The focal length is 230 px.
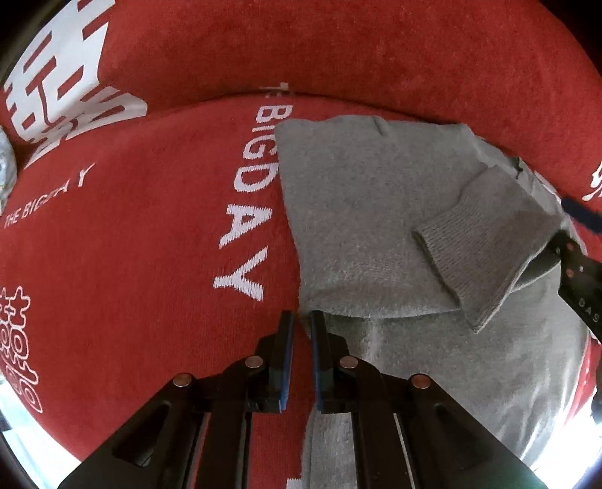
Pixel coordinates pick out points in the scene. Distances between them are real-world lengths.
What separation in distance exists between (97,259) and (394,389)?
26.2 centimetres

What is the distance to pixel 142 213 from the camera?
184 millimetres

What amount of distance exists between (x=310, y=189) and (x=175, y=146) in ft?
0.529

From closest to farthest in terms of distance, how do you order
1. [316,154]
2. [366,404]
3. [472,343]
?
[366,404] → [472,343] → [316,154]

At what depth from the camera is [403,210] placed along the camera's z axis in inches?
6.63

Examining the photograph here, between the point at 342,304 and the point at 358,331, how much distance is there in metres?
0.024

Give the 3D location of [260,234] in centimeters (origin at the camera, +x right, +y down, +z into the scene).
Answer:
(-2.8, -1.2, 17.3)

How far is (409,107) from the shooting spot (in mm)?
215

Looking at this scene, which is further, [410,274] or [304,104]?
[304,104]

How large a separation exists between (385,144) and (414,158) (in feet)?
0.100

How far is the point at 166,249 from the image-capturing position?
17.1 cm

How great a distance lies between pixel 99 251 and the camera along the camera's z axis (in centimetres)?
17.4

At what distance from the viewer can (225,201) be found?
185 mm

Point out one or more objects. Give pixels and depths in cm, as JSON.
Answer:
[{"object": "red cover", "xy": [131, 263], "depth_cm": 16.9}]

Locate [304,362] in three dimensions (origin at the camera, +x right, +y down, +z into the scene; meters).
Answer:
(0.004, 0.072, 0.137)

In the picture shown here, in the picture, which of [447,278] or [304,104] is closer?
[447,278]

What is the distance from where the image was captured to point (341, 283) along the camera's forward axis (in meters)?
0.145

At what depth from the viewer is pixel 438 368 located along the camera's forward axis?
0.130m
